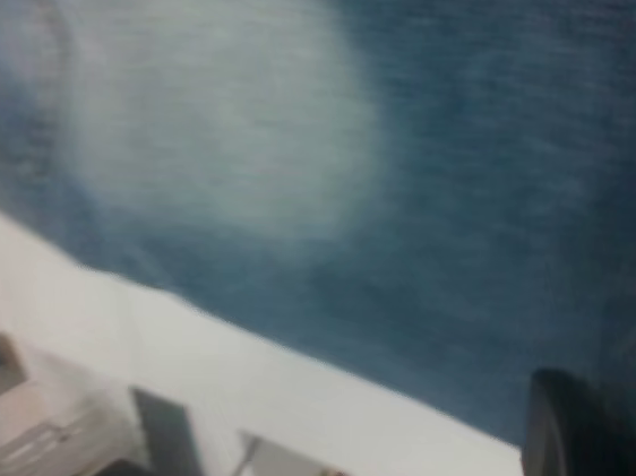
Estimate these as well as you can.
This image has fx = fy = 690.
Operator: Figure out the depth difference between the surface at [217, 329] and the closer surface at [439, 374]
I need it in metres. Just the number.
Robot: 0.07
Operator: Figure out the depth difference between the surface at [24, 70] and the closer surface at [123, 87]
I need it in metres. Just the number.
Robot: 0.03
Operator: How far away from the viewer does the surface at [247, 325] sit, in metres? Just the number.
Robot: 0.21
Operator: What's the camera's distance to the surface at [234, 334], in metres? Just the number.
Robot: 0.23
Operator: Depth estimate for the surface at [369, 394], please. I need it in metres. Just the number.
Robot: 0.20
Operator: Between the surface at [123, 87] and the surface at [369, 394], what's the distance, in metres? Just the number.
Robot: 0.11
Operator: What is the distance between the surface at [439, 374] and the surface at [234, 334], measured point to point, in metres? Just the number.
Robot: 0.09
